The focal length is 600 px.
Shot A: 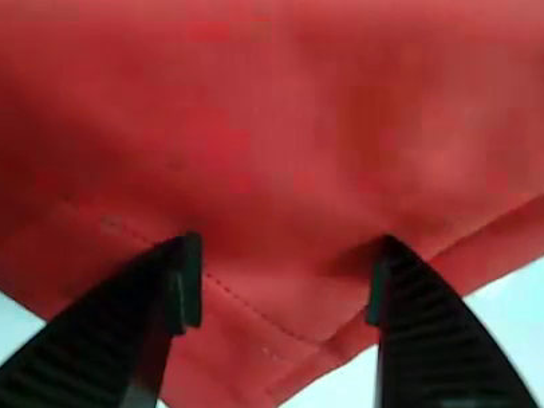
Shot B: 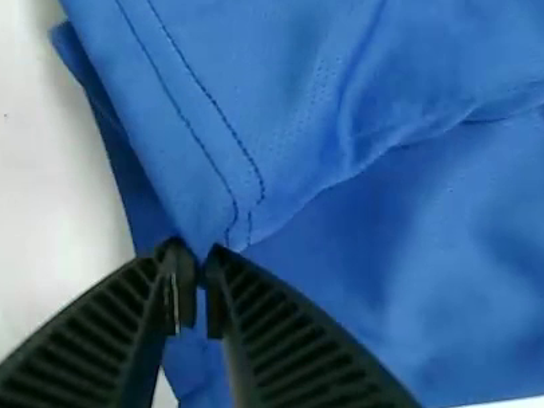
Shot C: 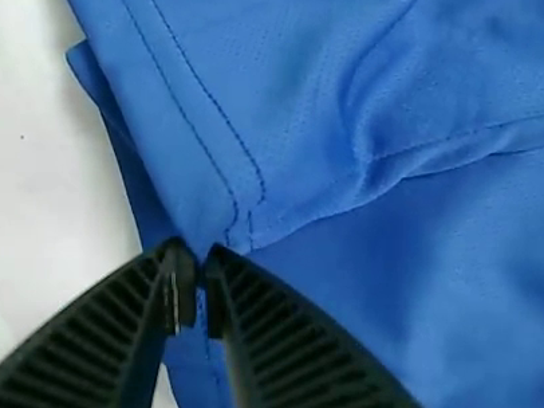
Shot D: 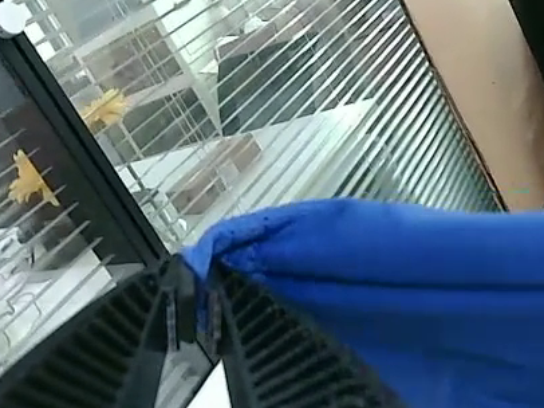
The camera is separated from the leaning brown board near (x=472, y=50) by 167.3 centimeters.
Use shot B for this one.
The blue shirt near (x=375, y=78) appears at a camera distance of 15.8 centimeters.
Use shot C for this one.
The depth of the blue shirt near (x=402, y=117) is 15.9 centimeters.
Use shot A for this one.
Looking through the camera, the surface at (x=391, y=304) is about 11.0 centimeters away.
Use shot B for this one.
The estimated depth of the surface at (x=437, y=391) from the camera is 17.7 centimeters.
